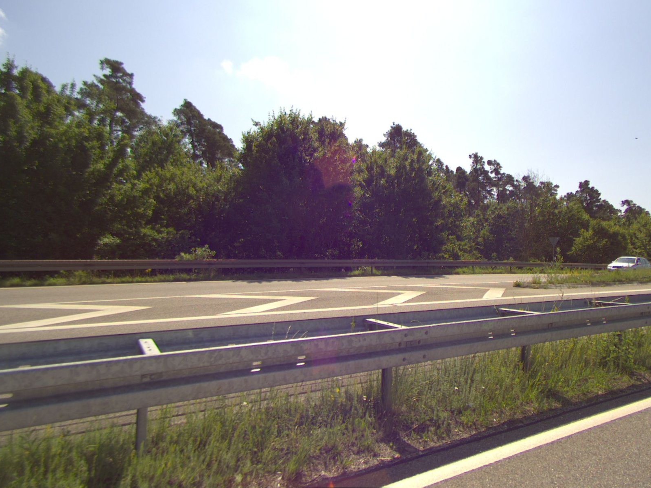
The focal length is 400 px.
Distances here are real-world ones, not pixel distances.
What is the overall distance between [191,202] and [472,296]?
14.9m

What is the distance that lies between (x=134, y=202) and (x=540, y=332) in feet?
59.6

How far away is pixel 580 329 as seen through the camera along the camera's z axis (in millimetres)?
4440

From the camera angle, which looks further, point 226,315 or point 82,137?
point 82,137

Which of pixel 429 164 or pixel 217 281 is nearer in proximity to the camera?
pixel 217 281

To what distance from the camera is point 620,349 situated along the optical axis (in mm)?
4945

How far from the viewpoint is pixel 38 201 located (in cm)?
1559

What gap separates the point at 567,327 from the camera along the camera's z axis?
4.33m

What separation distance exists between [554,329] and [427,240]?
22.5 meters

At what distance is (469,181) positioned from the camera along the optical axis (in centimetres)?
6722

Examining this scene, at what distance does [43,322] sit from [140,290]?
4414mm

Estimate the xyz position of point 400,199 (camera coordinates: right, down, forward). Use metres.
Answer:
(4.69, -2.67, 24.56)

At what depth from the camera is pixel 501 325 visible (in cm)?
381

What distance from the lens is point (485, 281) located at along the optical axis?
1602 centimetres

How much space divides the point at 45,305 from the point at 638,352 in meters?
10.5

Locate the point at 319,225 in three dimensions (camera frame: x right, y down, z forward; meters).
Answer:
(-0.33, -1.02, 22.68)

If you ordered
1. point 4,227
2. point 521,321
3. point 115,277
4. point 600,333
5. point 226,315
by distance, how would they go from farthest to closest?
point 4,227 > point 115,277 > point 226,315 > point 600,333 > point 521,321

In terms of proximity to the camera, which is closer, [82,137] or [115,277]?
[115,277]

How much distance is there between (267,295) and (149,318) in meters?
3.58

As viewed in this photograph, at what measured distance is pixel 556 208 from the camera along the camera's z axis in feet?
171

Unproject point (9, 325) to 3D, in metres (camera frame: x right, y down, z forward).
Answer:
(-5.04, 1.26, 6.65)

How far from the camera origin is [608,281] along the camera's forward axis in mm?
16533

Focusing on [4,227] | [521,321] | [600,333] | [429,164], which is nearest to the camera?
[521,321]
